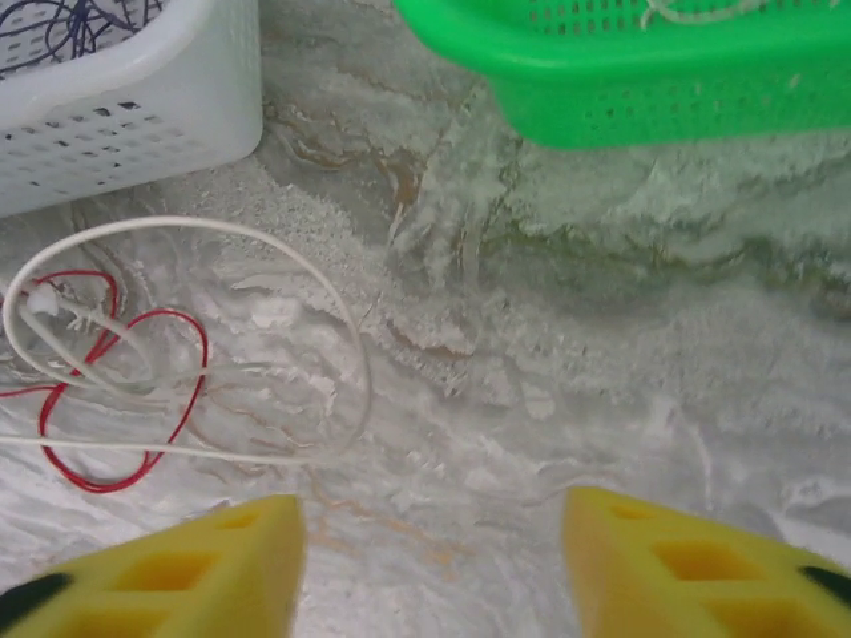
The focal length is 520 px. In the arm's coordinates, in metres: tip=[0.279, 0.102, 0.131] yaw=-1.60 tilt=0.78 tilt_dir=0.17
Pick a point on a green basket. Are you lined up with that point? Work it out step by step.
Green basket: pixel (583, 79)
Spot straight below the gripper: (491, 501)
Offset right in the picture ≈ 0.040 m
Offset up in the picture ≈ 0.106 m
Picture right, in the arm's axes = (cos(yaw), sin(yaw)) = (cos(-1.60), sin(-1.60)) = (-0.029, -1.000)
Picture up, in the arm's axes = (-sin(yaw), cos(yaw)) = (1.000, -0.029)
Move = offset right × picture right + offset up × picture up = 0.040 × (-0.029, -1.000) + 0.106 × (1.000, -0.029) = (0.105, -0.043) m
Goal = tip + move = (0.279, 0.102) + (0.105, -0.043) = (0.384, 0.059) m
Distance to move = √(0.105² + (-0.043)²) = 0.113 m
Lined up (within 0.02 m)? 0.113 ≥ 0.02, so no
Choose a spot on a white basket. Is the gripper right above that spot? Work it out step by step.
White basket: pixel (161, 105)
Spot straight below the gripper: (491, 501)
Offset right in the picture ≈ -0.106 m
Offset up in the picture ≈ 0.142 m
Picture right, in the arm's axes = (cos(yaw), sin(yaw)) = (cos(-1.60), sin(-1.60)) = (-0.029, -1.000)
Picture up, in the arm's axes = (-sin(yaw), cos(yaw)) = (1.000, -0.029)
Move = offset right × picture right + offset up × picture up = -0.106 × (-0.029, -1.000) + 0.142 × (1.000, -0.029) = (0.145, 0.102) m
Goal = tip + move = (0.279, 0.102) + (0.145, 0.102) = (0.424, 0.204) m
Distance to move = √(0.145² + 0.102²) = 0.177 m
Lined up (within 0.02 m)? 0.177 ≥ 0.02, so no
